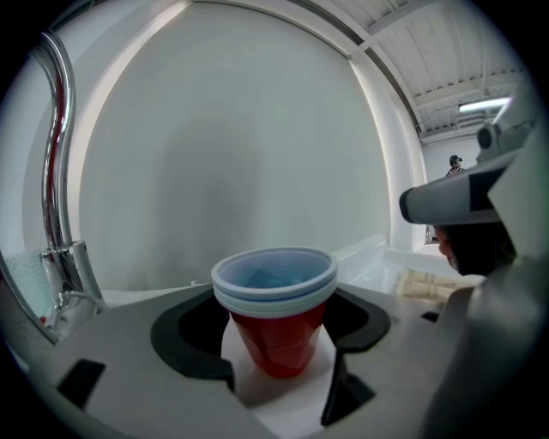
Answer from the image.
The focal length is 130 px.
<question>What margin of depth does pixel [233, 103] have over pixel [174, 117]? Reply in plain English.</question>
<answer>Taking pixel [174, 117] as the reference, pixel [233, 103] is farther away by 6.5 centimetres.</answer>
<question>Which is further off, pixel [155, 198] or pixel [249, 107]? Reply in plain English.</question>
<answer>Between pixel [249, 107] and pixel [155, 198], the one that lies farther from the camera is pixel [249, 107].</answer>
<question>What's the range from the camera to pixel [297, 217]? Reply in plain English.</question>
<answer>The camera depth at pixel [297, 217] is 38.5 centimetres.</answer>
<question>Could you check which is nearer to the camera, pixel [354, 210] or pixel [196, 125]? Reply in plain English.</question>
<answer>From the camera's viewpoint, the closer of pixel [354, 210] and pixel [196, 125] is pixel [196, 125].</answer>
<question>Can you estimate how far pixel [174, 117] is from pixel [297, 217]? Reply in plain English.</question>
<answer>A straight line from pixel [297, 217] to pixel [174, 117] would be 43.7 centimetres long.</answer>
